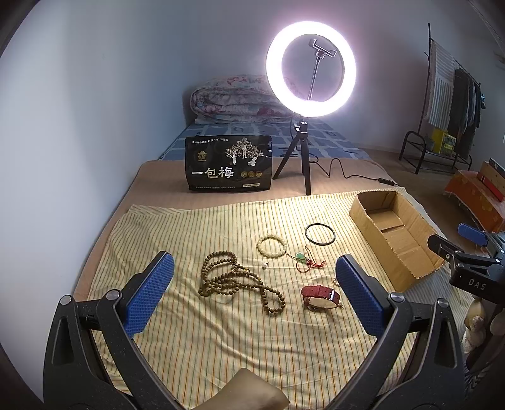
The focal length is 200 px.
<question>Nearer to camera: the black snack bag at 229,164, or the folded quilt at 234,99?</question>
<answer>The black snack bag is closer to the camera.</answer>
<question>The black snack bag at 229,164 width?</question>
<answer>15.5 centimetres, roughly.</answer>
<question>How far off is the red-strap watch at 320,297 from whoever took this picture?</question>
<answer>Its depth is about 24.0 centimetres.</answer>
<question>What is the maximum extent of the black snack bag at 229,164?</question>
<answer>Around 23.5 centimetres long.</answer>
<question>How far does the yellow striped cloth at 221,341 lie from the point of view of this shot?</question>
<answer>It's 22.7 centimetres away.</answer>
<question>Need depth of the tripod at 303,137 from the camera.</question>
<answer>That's 49.7 centimetres.</answer>
